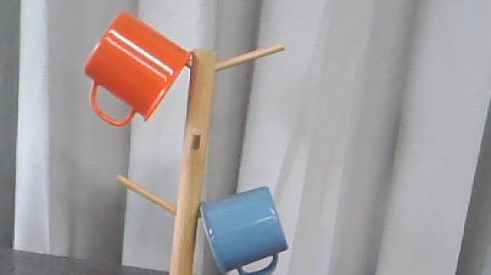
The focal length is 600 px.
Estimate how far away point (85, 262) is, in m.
0.728
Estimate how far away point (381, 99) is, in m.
0.681
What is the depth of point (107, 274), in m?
0.706
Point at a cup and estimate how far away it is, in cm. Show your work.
Position in the image: (134, 62)
Edges: (93, 50), (162, 96)
Size in pixels = sqrt((162 - 93)^2 + (96 - 50)^2) = 83 px
Actual size: about 6.8 cm
Distance = focal length * actual size / size in pixels = 600 * 6.8 / 83 = 49.2 cm
